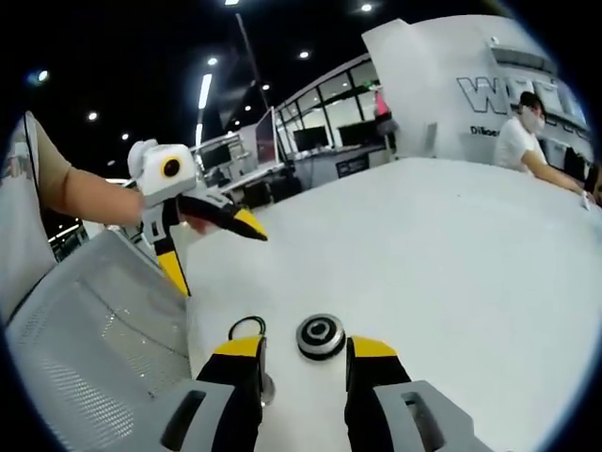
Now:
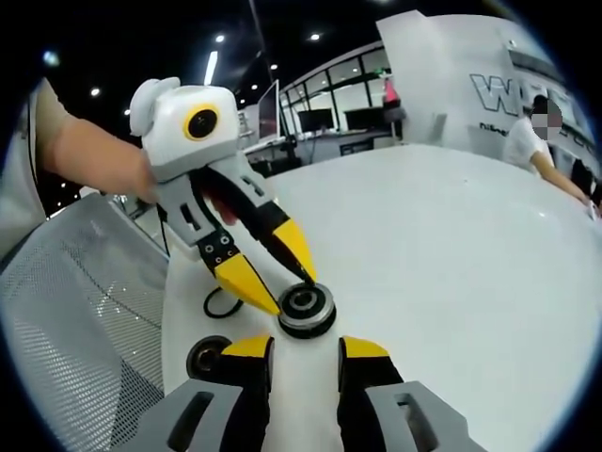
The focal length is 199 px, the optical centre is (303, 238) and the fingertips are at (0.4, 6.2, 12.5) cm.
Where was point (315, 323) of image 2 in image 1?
[329, 348]
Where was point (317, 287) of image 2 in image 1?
[329, 318]
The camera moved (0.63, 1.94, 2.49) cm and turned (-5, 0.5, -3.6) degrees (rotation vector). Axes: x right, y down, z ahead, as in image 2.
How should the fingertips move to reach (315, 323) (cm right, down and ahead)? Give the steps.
Match in image 1: (329, 348)
Lens distortion: too large to triangulate
Depth ≈ 12.2 cm
Right of the camera ≈ 0.8 cm
Down from the camera ≈ 5.6 cm
From the fingertips = (right, down, depth) - fingertips = (0.8, 5.6, 12.2) - (0.4, 6.2, 12.5) = (0.4, -0.6, -0.3) cm
Between the fingers? yes
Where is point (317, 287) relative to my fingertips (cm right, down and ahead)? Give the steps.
Match in image 1: (329, 318)
Lens distortion: too large to triangulate
Depth ≈ 14.5 cm
Right of the camera = (x - centre x) × depth / focal length = (317 - 303) × 14.5 / 199 = 1.0 cm
Down from the camera = (y - centre y) × depth / focal length = (287 - 238) × 14.5 / 199 = 3.6 cm
From the fingertips = (right, down, depth) - fingertips = (1.0, 3.6, 14.5) - (0.4, 6.2, 12.5) = (0.6, -2.6, 2.0) cm
Between the fingers? no
